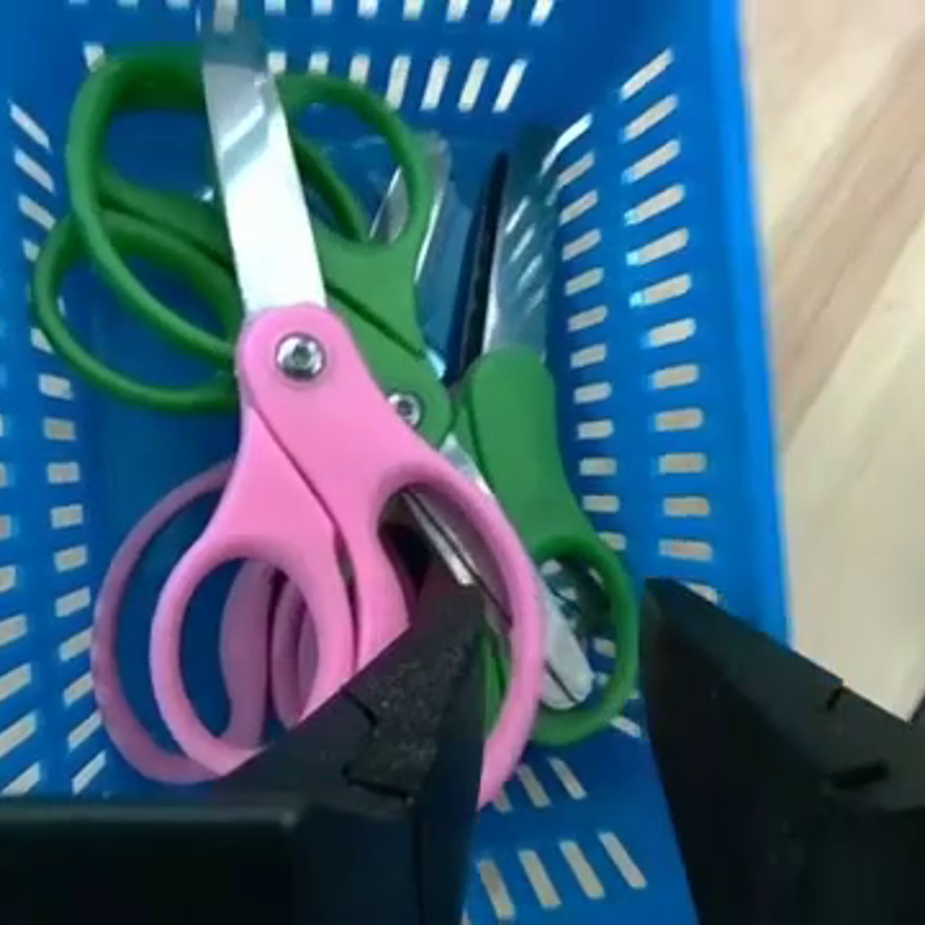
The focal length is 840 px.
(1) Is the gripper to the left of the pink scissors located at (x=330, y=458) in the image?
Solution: no
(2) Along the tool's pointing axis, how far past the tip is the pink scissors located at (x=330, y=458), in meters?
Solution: 0.02
